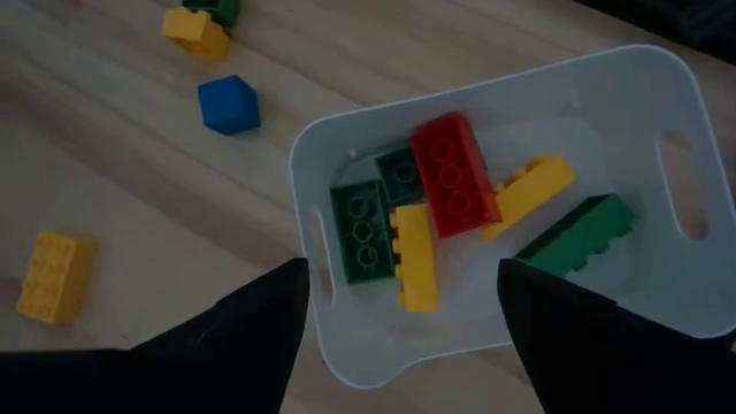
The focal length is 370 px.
**Answer right or left: which side of the yellow block @ 543,178 is the gripper on in the image?**
left

**Would the green brick @ 359,200 have to move left to line up with the gripper?**
nope

**If the gripper moves 71mm straight forward, do its fingertips undershoot the position level with the yellow block @ 543,178?**
yep

